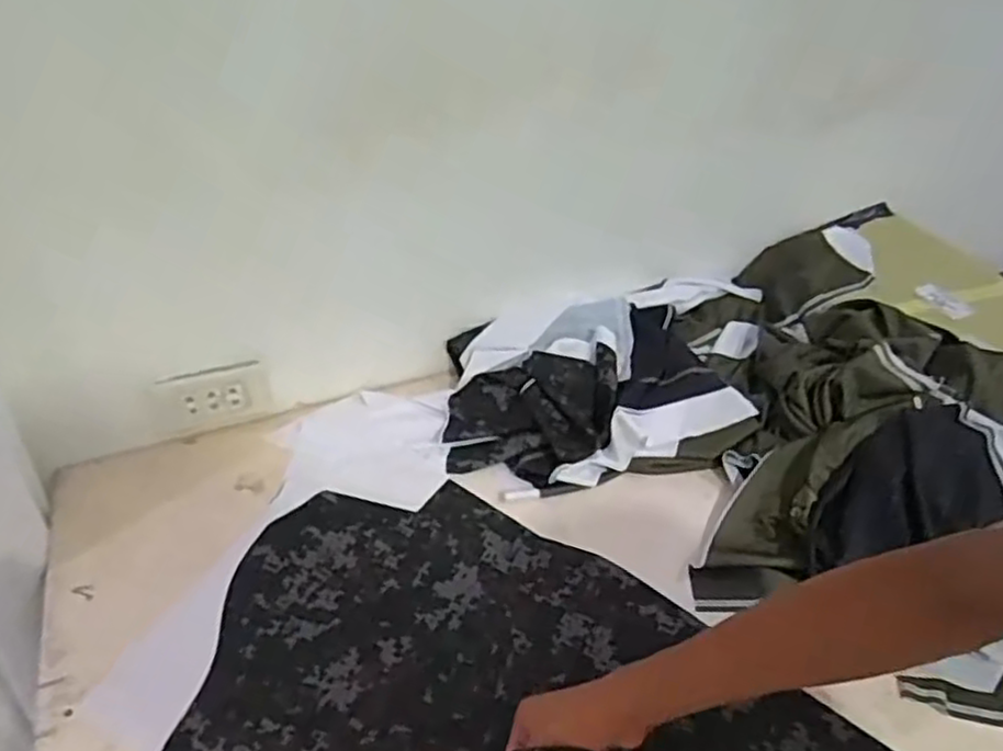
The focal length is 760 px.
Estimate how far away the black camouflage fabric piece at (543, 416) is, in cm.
87.6
